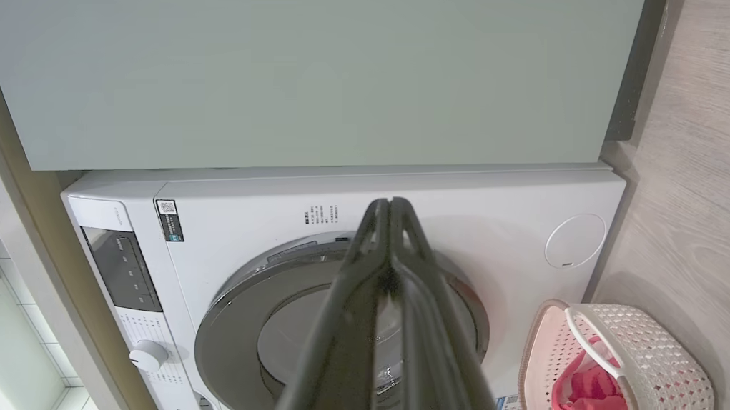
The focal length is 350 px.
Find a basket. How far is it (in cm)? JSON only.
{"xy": [663, 382], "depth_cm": 43.4}
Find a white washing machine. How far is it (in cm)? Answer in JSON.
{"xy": [214, 243], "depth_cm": 51.0}
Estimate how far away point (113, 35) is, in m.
0.389
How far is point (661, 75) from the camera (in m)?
0.539
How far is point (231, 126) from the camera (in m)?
0.452
